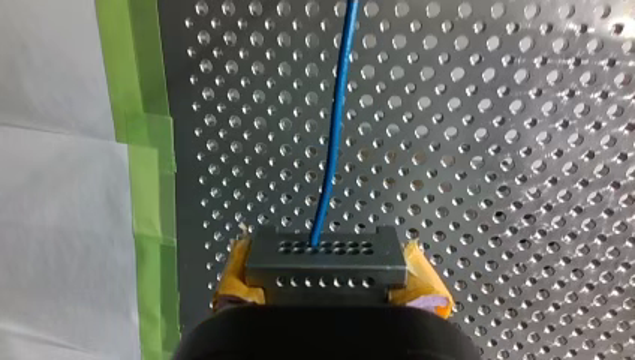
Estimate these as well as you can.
> Calculate the distance from the point at [41, 26] to the point at [14, 131].
[A] 4.3 cm [B] 9.8 cm [C] 2.8 cm [D] 6.5 cm
[B]
> How far does the point at [14, 131] lie from the point of view of this shot?
[A] 39.0 cm [B] 26.4 cm [C] 85.3 cm [D] 57.7 cm
[A]
> need distance the point at [303, 56] to the point at [186, 149]
[A] 32.4 cm [B] 7.3 cm [C] 12.0 cm [D] 19.8 cm
[C]
> Is the gap between the camera and the point at [140, 288] smaller than 100 cm?
[A] No [B] Yes
[B]
> From where the camera sits, does the point at [186, 149] lie nearer than the point at [589, 150]?
[A] Yes [B] No
[B]
> The point at [41, 26] or the point at [66, 258]: which one is nearer the camera?
[A] the point at [41, 26] [B] the point at [66, 258]
[A]
